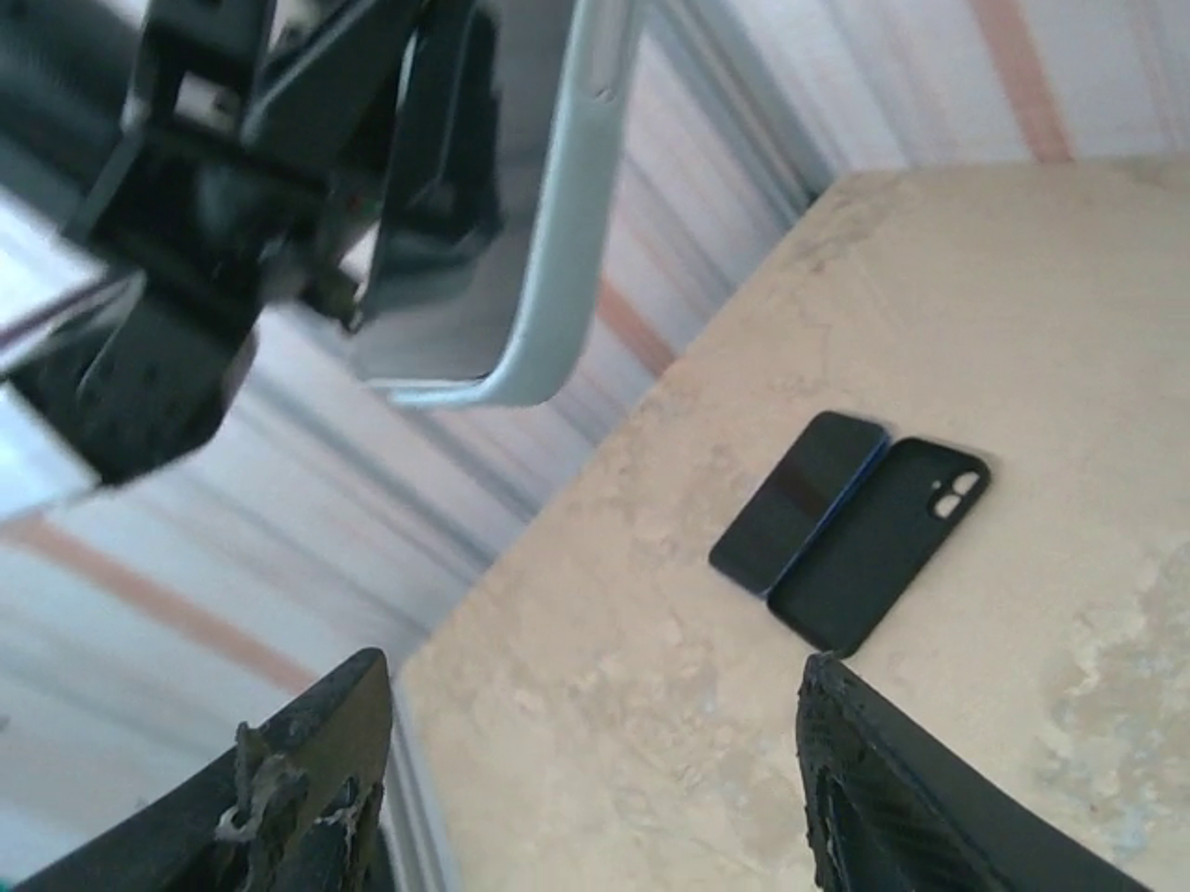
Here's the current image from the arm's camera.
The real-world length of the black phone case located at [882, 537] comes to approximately 15 cm.
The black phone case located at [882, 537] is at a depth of 45 cm.
